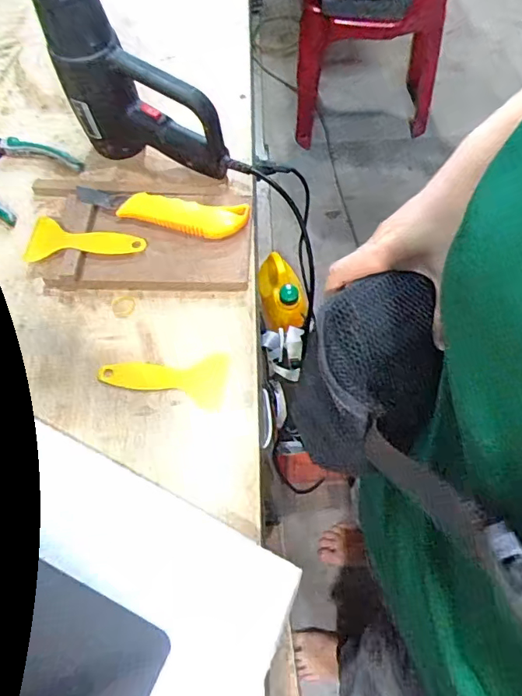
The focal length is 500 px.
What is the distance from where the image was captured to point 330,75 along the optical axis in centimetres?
181.8

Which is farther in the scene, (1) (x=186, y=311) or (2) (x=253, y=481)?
(1) (x=186, y=311)

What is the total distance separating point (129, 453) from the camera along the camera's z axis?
443 mm

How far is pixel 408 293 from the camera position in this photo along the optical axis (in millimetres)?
338

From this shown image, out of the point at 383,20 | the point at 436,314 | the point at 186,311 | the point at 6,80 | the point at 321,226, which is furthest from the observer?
the point at 321,226

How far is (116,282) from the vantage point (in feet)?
1.676

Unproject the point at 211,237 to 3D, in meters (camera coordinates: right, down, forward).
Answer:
(-0.051, -0.114, 0.516)

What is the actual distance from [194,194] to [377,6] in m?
1.058

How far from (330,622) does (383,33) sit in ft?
4.825

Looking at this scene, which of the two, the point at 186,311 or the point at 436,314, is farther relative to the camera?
the point at 186,311

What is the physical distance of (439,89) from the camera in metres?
1.994

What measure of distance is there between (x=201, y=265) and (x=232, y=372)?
0.378 ft

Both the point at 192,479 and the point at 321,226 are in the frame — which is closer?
the point at 192,479

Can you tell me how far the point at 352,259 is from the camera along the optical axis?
1.183ft

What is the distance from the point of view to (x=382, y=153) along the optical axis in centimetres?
164.3

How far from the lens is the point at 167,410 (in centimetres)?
45.9

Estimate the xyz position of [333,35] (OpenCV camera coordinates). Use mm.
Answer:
(191, -830, 1271)

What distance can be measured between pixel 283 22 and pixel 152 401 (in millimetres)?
2084

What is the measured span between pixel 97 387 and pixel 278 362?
1.710 ft

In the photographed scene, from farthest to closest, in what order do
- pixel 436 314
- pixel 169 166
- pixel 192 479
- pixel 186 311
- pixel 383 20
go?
pixel 383 20, pixel 169 166, pixel 186 311, pixel 192 479, pixel 436 314

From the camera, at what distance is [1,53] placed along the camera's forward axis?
68.0 centimetres

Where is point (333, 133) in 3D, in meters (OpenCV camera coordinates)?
(0.256, -0.763, 1.730)

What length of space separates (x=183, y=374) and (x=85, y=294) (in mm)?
138
